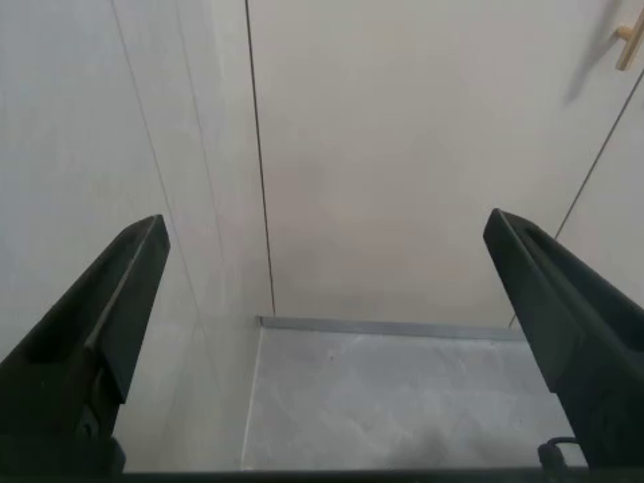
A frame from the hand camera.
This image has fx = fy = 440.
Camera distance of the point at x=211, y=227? The camera is 444 millimeters from the point at x=211, y=227.
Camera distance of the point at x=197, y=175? The camera is 396 millimeters from the point at x=197, y=175.
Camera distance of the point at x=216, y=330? The camera is 485 millimeters from the point at x=216, y=330.
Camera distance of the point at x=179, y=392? The camera is 375 millimeters from the point at x=179, y=392.
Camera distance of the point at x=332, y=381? The camera is 763 millimeters from the point at x=332, y=381.
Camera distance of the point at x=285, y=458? The camera is 675 millimeters from the point at x=285, y=458.
